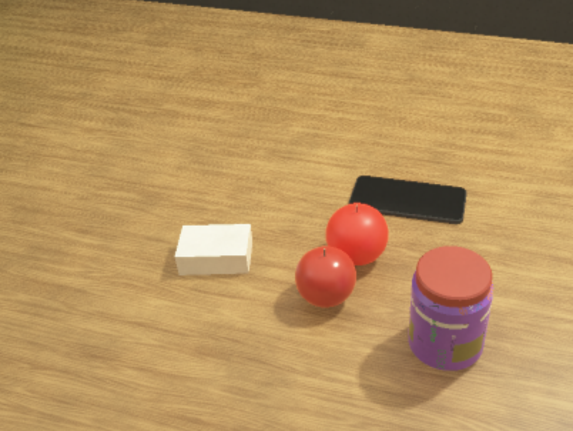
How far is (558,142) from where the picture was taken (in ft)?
3.286

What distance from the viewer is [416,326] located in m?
0.678

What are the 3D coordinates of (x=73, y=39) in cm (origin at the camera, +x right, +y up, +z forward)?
(-43.4, 36.1, 139.2)

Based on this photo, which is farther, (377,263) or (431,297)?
(377,263)

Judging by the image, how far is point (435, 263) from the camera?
66.1cm

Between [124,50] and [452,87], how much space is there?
0.650 meters

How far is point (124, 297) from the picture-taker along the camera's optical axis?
0.816 m

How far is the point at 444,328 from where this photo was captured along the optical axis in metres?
0.649

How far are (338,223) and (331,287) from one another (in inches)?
3.56

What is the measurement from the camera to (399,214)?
2.909ft

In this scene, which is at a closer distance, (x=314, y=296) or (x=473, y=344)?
(x=473, y=344)

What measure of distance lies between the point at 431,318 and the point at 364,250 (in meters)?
0.155

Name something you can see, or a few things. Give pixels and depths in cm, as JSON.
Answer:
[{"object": "jar", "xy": [449, 307], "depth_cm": 63.5}, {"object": "block", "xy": [214, 250], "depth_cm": 82.2}, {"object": "phone", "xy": [411, 199], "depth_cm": 90.6}]

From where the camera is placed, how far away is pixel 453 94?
1131 mm

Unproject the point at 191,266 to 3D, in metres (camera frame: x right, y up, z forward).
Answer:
(-0.114, -0.062, 0.827)

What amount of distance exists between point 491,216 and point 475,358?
0.254m

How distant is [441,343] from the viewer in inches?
26.13
